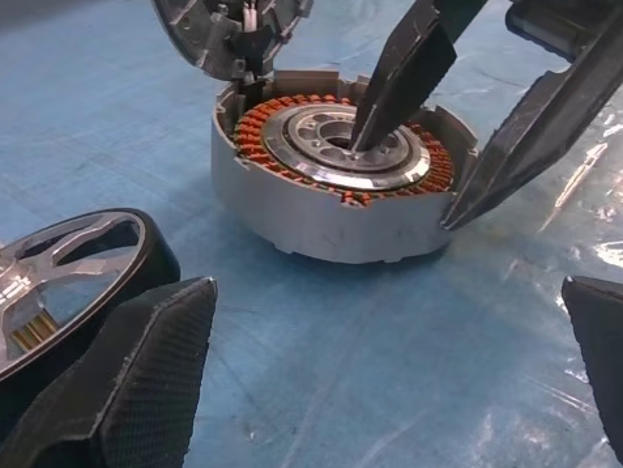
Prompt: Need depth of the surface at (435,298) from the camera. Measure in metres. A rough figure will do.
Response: approx. 0.16 m

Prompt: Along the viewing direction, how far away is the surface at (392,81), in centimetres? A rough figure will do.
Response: approx. 16 cm

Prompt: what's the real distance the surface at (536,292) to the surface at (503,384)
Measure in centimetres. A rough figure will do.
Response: approx. 4 cm

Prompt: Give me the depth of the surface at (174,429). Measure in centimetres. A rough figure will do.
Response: approx. 8 cm

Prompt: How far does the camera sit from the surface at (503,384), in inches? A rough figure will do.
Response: approx. 5 in

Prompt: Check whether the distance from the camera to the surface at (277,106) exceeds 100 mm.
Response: yep

